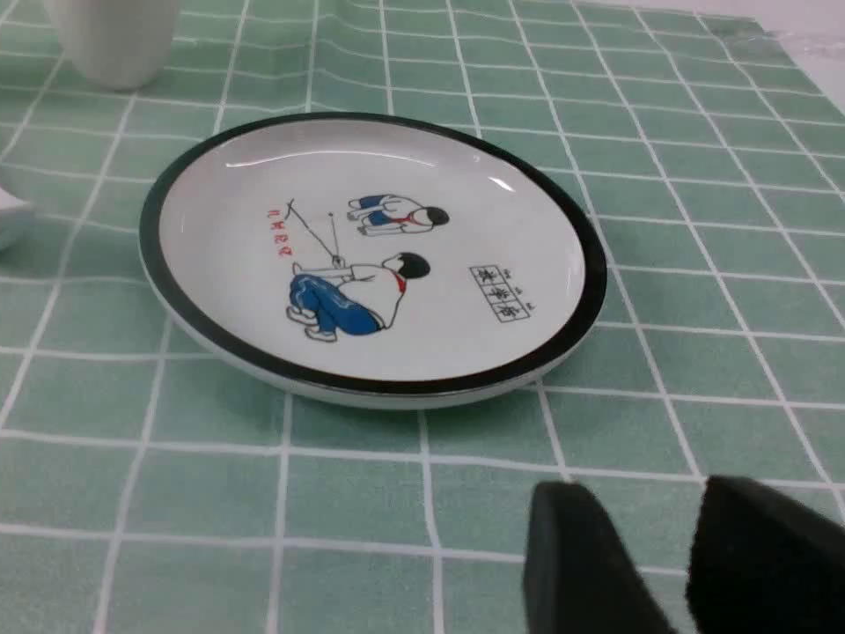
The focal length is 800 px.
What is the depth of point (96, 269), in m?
0.337
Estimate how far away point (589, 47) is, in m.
0.552
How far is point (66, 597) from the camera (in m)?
0.232
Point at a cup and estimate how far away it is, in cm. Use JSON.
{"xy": [114, 32], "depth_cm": 41.3}
